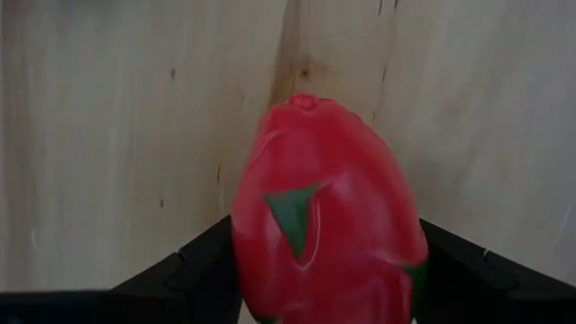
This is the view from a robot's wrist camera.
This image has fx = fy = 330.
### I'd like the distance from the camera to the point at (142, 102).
Roughly 9.9 cm.

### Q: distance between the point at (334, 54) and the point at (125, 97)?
Best guess: 6.4 cm.

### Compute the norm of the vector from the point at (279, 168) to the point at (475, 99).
Somewhere around 7.3 cm.

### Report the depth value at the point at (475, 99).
About 10.6 cm from the camera.

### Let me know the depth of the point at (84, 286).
I'd estimate 10.8 cm.

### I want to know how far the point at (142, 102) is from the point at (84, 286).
It comes to 6.4 cm.

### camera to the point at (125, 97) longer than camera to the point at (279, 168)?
Yes.

